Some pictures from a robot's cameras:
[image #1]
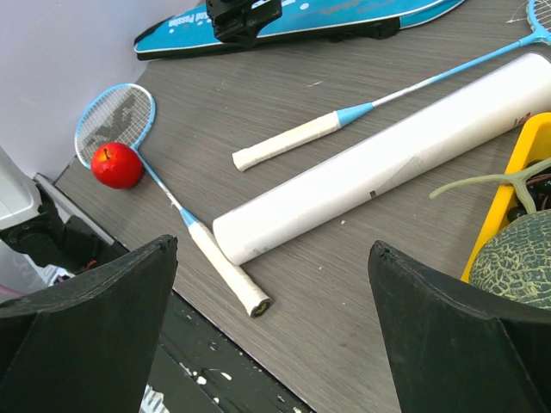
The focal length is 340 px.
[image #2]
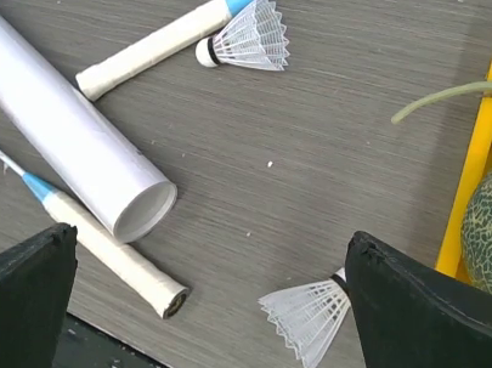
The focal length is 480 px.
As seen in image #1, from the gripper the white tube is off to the right.
